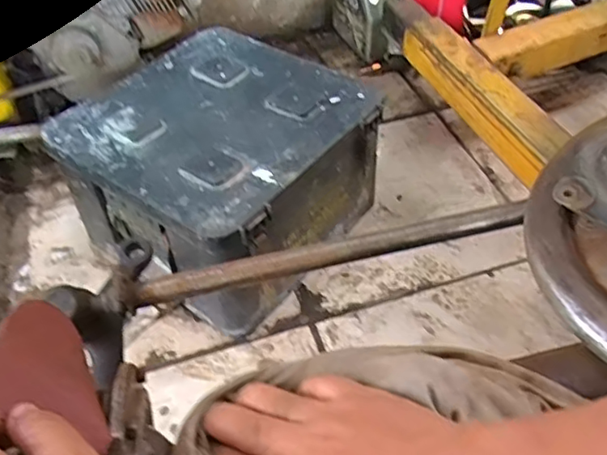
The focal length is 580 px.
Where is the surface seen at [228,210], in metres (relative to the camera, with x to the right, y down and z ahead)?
(-0.090, -0.021, 0.693)

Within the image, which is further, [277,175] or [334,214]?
[334,214]

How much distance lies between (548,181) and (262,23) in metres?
0.957

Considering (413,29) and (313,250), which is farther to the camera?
(413,29)

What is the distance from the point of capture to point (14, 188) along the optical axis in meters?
1.016

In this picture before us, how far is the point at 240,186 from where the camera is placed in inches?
28.25

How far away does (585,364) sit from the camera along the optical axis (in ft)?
1.334

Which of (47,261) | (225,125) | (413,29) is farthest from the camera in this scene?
(413,29)

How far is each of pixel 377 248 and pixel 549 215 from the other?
0.141 meters

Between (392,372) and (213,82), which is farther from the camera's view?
(213,82)

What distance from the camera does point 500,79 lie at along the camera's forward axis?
923 mm

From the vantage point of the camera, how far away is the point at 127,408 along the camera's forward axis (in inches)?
13.69

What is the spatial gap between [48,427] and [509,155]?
775 mm

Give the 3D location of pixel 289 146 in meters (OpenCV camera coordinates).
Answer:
(-0.019, -0.109, 0.769)

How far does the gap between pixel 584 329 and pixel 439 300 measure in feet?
1.483

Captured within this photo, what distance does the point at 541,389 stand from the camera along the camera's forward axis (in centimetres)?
37.9

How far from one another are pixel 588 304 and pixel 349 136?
1.520 ft

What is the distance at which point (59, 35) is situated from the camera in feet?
2.973

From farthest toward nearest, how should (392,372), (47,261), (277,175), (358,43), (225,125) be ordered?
(358,43) > (47,261) > (225,125) > (277,175) > (392,372)

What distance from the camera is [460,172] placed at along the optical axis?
3.412 ft

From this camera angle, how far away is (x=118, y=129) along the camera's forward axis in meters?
0.787

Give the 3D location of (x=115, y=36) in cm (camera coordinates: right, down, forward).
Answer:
(-31.6, -32.0, 96.7)

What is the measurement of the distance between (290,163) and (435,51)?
0.415 meters
